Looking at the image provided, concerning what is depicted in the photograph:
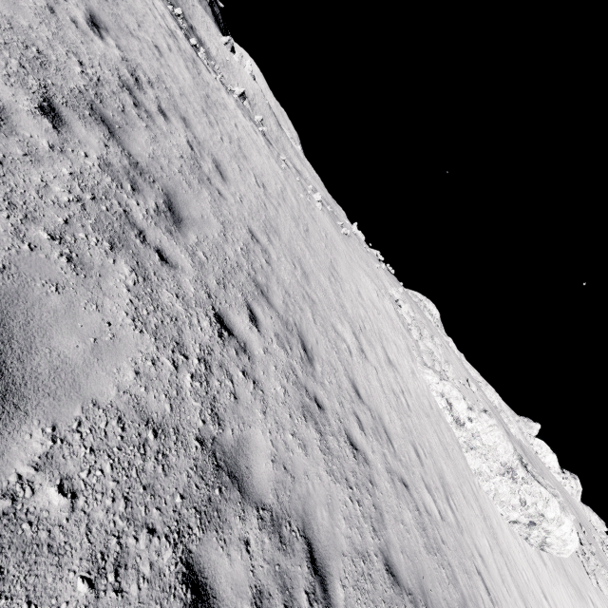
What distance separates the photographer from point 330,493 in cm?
500

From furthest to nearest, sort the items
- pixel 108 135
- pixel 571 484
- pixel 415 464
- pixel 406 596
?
pixel 571 484 → pixel 415 464 → pixel 406 596 → pixel 108 135

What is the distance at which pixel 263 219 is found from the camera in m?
9.98

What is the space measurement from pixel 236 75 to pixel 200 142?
8028 centimetres

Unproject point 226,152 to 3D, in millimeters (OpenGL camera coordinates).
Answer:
(-2690, 5265, -10562)

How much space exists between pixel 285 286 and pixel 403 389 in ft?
26.5

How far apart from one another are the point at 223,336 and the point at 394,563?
5253 mm

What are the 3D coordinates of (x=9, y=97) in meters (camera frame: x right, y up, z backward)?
(-3.45, 2.42, -3.56)

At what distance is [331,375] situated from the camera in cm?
784

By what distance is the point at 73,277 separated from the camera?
3.04m

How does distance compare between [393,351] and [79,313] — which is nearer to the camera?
[79,313]

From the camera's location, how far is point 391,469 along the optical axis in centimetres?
801

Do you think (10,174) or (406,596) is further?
(406,596)

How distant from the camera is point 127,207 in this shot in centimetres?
443

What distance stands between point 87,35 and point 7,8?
226 centimetres

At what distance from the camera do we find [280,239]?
1045 centimetres

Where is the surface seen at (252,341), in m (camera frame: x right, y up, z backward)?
(-0.92, -0.67, -5.43)

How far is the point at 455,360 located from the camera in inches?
1038

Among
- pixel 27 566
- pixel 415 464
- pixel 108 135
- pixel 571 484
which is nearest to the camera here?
pixel 27 566

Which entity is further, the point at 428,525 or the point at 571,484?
the point at 571,484

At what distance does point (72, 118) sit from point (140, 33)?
802 centimetres

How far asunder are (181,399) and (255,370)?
1687 mm

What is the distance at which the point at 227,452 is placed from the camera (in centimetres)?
360
